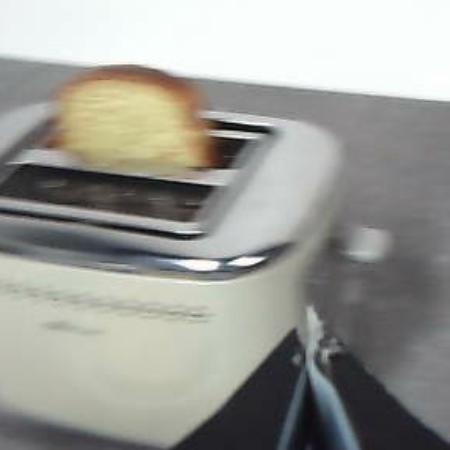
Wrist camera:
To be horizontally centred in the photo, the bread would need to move right.
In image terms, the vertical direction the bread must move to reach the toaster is down.
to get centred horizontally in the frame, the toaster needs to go right.
